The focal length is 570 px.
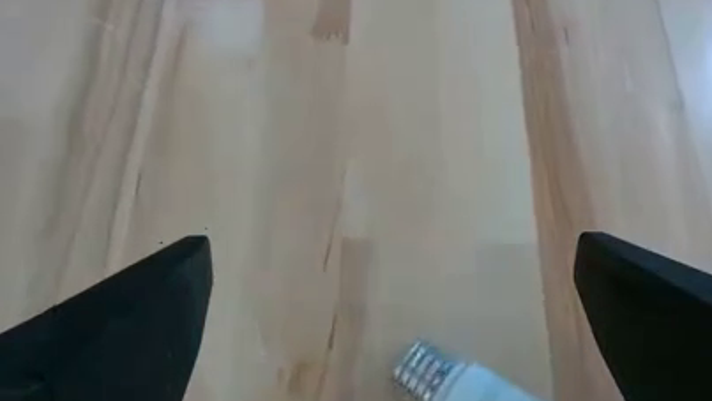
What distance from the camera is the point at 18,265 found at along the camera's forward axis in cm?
24.6

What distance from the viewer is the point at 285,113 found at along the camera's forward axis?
11.35 inches

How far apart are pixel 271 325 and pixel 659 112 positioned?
239 mm

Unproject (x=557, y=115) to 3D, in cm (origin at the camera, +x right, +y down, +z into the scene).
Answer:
(10.9, -4.6, 30.5)

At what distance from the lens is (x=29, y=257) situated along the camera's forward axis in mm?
248

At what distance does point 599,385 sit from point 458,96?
6.09 inches

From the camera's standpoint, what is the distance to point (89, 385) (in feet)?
0.221

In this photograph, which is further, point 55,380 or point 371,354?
point 371,354

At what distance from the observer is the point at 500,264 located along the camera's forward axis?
27.0 cm

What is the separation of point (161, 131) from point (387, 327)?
0.467ft

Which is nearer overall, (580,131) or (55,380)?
(55,380)

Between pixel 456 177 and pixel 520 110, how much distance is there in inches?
2.22

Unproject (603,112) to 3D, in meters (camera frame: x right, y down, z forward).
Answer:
(0.136, -0.049, 0.310)

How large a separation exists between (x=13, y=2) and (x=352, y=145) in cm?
19.7

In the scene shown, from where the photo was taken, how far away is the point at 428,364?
0.226m

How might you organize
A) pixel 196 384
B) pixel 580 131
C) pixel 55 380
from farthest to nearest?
pixel 580 131 → pixel 196 384 → pixel 55 380

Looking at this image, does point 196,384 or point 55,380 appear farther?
point 196,384

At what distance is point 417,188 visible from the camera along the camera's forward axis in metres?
0.280

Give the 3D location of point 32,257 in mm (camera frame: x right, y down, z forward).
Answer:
(-140, 24, 248)

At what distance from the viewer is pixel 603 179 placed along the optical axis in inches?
11.56

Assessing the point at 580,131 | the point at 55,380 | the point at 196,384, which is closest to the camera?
the point at 55,380

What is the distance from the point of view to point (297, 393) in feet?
0.785

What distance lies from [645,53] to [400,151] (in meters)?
0.166
